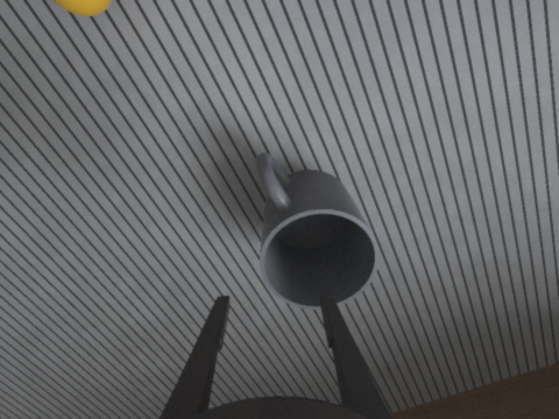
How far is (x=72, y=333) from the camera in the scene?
1.116 feet

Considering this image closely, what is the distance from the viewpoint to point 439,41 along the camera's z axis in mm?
221

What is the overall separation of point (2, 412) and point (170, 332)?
0.27 metres

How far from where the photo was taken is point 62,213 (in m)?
0.28

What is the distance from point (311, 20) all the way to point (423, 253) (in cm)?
23.4

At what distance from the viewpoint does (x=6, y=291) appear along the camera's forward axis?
0.32 m

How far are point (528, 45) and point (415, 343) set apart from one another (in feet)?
1.03

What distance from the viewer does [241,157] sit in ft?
0.84

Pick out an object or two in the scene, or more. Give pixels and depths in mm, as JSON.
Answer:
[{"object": "mug", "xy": [315, 239], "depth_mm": 287}]

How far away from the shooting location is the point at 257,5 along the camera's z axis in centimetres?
21.1

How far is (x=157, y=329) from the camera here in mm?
339

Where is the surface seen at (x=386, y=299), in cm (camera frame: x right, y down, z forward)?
(11.6, 9.9, 32.5)

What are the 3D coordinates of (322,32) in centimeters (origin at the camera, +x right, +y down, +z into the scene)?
(3.1, -13.0, 21.8)

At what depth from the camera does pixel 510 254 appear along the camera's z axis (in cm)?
30.1
